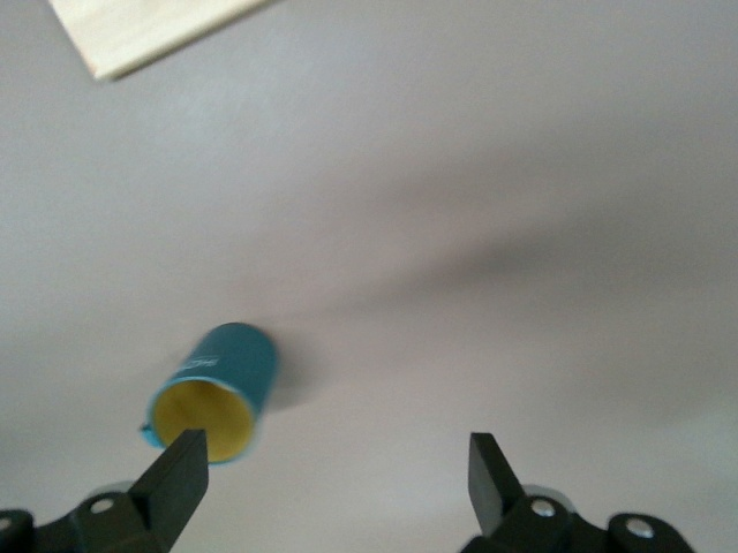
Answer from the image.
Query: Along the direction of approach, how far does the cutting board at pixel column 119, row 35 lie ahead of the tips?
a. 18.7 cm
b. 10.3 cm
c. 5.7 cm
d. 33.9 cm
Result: a.
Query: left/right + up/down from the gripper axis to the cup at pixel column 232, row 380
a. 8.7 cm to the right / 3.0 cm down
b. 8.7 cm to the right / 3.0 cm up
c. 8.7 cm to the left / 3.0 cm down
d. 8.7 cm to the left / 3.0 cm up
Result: c.
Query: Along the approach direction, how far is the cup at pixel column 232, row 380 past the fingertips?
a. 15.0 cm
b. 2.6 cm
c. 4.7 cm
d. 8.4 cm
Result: a.
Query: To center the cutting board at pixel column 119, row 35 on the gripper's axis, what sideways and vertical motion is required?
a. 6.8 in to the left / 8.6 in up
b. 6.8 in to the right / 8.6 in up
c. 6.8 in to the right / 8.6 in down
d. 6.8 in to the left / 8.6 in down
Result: a.
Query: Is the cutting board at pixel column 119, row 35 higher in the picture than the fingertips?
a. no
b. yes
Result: b.
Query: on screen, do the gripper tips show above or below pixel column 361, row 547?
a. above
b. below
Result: a.
